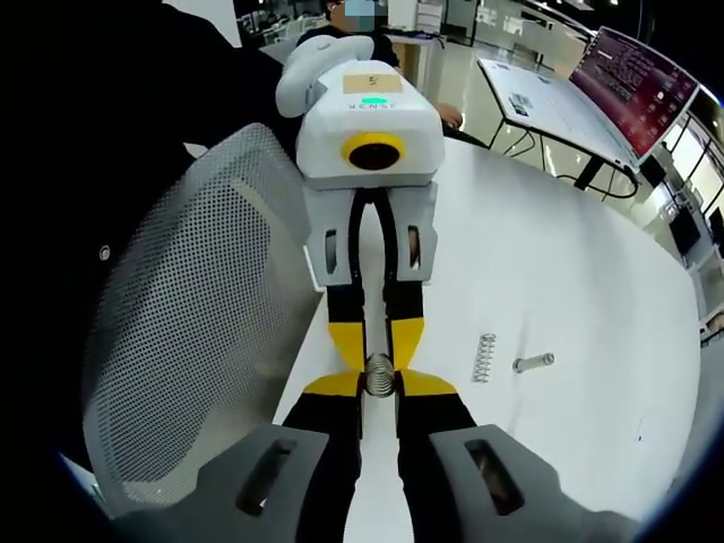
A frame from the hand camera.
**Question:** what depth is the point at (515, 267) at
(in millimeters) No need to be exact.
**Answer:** 268 millimetres

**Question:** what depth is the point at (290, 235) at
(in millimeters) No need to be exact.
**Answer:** 246 millimetres

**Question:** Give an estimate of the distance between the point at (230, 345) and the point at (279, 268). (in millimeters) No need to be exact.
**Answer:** 98 millimetres

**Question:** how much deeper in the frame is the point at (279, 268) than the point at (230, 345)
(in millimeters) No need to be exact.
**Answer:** 47 millimetres

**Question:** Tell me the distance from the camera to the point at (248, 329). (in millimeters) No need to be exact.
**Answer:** 217 millimetres

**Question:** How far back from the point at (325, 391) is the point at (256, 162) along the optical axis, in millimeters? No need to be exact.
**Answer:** 93 millimetres

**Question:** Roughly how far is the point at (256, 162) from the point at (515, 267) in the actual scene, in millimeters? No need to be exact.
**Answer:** 312 millimetres

